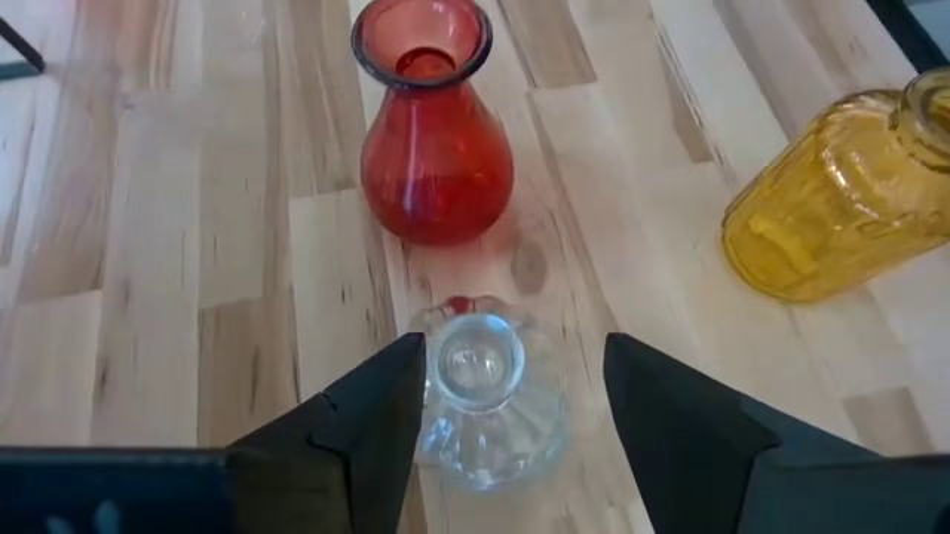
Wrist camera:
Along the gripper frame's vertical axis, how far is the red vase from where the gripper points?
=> Up 36 millimetres
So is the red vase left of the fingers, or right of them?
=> Left
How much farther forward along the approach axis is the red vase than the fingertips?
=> 84 millimetres
